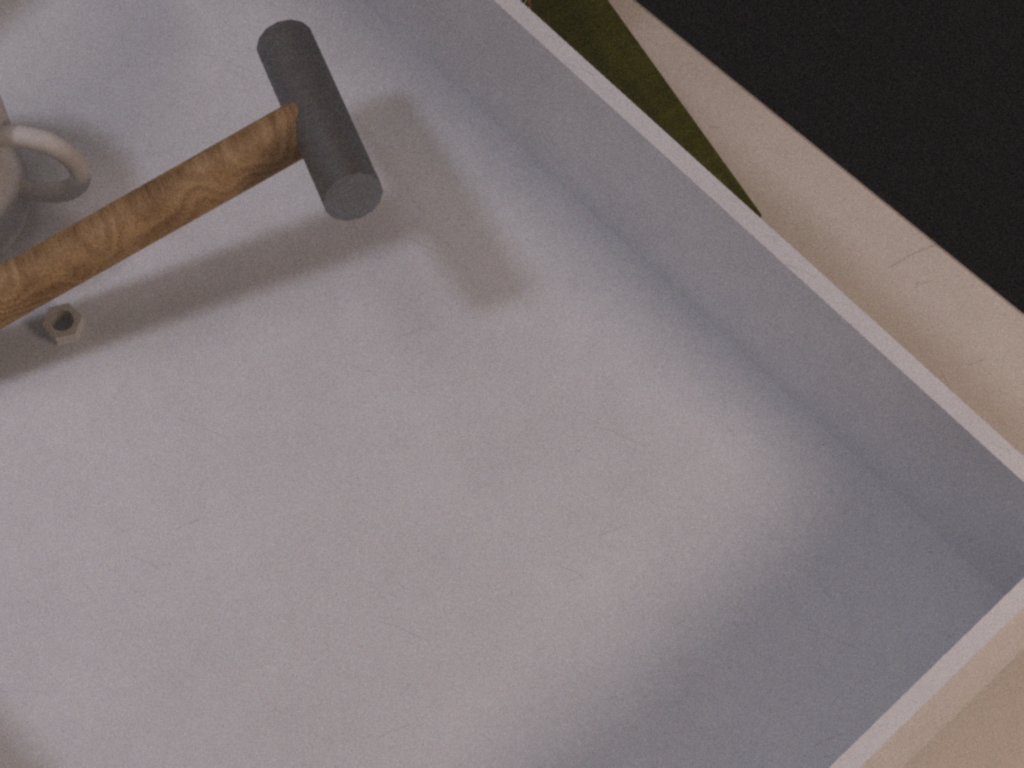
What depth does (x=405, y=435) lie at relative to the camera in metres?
1.29

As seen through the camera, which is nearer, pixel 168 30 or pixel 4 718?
pixel 4 718

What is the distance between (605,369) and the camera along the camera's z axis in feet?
4.27

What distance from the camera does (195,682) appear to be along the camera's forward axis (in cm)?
124.4

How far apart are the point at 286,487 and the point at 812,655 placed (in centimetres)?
24.7

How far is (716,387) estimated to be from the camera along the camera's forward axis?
1297mm

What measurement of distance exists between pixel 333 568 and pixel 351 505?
31 millimetres

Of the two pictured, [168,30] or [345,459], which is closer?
[345,459]

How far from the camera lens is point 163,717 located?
123.8 centimetres

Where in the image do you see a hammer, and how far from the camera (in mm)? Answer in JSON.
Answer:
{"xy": [214, 178], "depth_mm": 1255}

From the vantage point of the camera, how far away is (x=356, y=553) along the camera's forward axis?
126.7cm

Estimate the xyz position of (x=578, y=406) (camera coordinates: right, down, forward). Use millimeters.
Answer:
(30, 10, 1293)

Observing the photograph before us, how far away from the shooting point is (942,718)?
1208 mm

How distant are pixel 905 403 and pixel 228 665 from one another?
0.32m

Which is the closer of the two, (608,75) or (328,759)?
(328,759)

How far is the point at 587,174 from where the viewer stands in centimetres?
130.0

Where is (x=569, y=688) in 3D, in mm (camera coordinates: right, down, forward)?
(25, 134, 1242)

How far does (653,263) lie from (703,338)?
0.138ft
